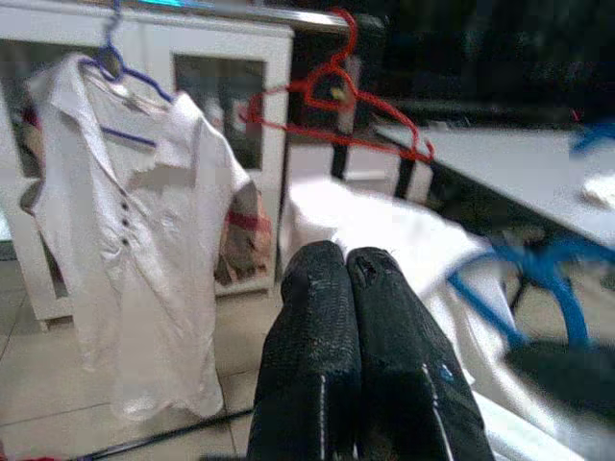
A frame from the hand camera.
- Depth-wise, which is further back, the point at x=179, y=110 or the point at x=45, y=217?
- the point at x=45, y=217
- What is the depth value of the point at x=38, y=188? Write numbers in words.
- five hundred twenty-two millimetres
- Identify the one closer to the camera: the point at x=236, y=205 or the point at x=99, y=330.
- the point at x=236, y=205
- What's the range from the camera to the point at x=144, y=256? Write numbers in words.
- five hundred thirty-two millimetres
